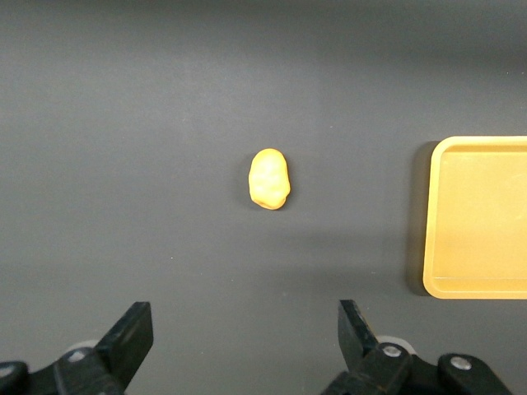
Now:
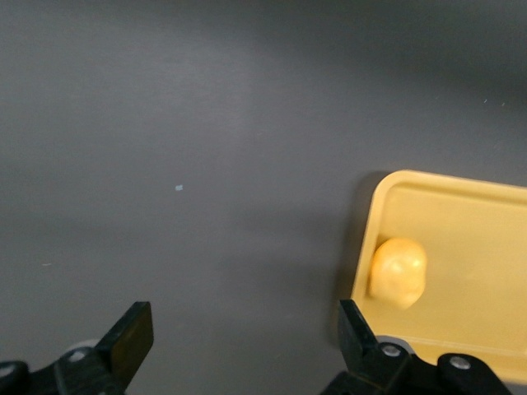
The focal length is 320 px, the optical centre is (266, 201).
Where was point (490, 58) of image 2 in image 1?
[505, 38]
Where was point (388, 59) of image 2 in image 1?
[423, 53]
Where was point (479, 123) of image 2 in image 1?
[505, 90]
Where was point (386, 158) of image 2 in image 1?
[434, 131]
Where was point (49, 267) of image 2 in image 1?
[174, 262]
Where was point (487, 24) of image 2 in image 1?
[498, 13]
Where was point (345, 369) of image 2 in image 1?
on the gripper
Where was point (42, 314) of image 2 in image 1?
[171, 303]
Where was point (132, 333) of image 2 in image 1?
on the gripper
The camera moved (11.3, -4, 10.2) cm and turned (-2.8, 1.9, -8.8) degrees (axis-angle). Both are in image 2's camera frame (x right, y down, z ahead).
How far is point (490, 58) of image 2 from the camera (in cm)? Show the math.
Same point in image 1: (505, 38)
Lens distortion: small
With the camera's turn undone = (505, 38) rotated by (2.8, -1.9, 8.8) degrees = (517, 60)
Disparity in x = 517 - 490 = 27 px
Pixels from centre = 517 - 266 = 251 px
Depth = (focal length * move right - pixels from centre * move ahead) / disparity = (320 * 11.3 - 251 * 10.2) / 27 = (3616 - 2560.2) / 27 = 1055.8 / 27 = 39.1 cm
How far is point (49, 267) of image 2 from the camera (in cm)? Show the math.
Same point in image 1: (174, 262)
Lens distortion: small
With the camera's turn undone = (174, 262) rotated by (2.8, -1.9, 8.8) degrees = (156, 231)
Disparity in x = 156 - 49 = 107 px
Pixels from centre = 156 - 266 = -110 px
Depth = (focal length * move right - pixels from centre * move ahead) / disparity = (320 * 11.3 - (-110) * 10.2) / 107 = (3616 - (-1122)) / 107 = 4738 / 107 = 44.3 cm
